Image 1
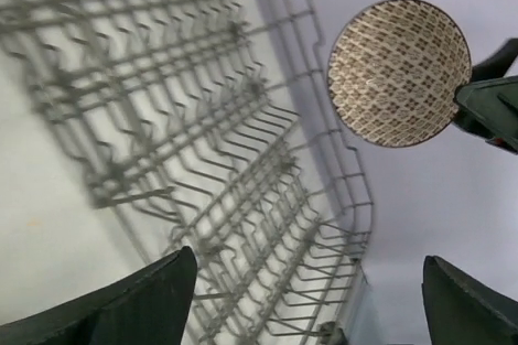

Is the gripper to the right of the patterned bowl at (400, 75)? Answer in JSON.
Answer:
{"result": false}
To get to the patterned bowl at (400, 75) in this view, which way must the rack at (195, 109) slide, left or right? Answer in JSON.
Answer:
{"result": "right"}
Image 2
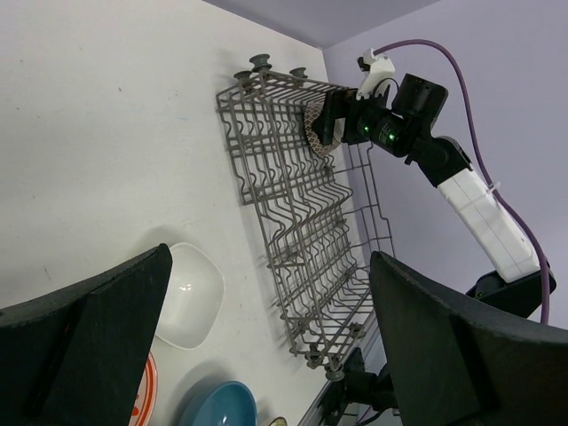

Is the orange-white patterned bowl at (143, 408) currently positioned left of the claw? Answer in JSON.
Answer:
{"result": true}
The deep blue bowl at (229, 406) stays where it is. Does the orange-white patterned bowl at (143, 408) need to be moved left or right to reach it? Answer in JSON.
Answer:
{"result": "right"}
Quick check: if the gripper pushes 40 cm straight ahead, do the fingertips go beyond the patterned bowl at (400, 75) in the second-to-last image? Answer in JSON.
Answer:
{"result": true}
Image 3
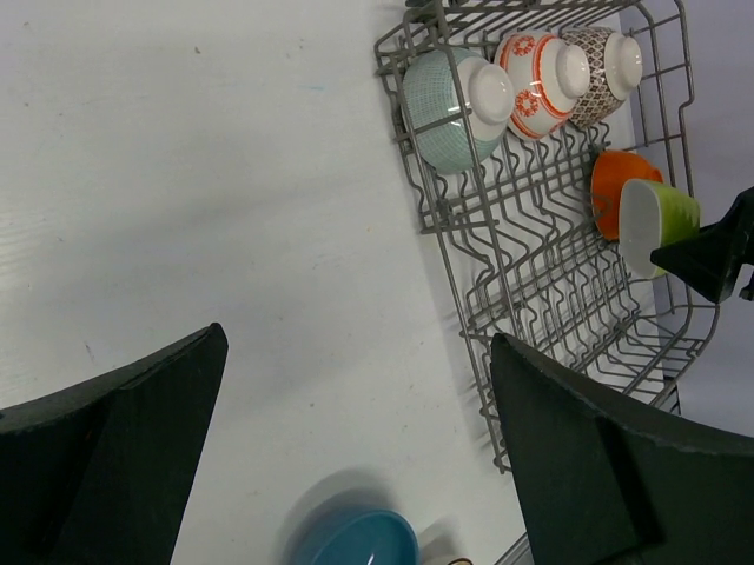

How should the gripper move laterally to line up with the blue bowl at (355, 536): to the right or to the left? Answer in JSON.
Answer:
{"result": "left"}
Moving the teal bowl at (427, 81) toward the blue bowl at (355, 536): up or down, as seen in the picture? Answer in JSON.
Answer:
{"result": "down"}
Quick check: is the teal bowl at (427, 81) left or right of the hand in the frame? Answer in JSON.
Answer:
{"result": "right"}
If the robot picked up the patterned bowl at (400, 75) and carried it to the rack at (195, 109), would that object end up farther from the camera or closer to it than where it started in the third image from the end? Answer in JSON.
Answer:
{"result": "farther"}
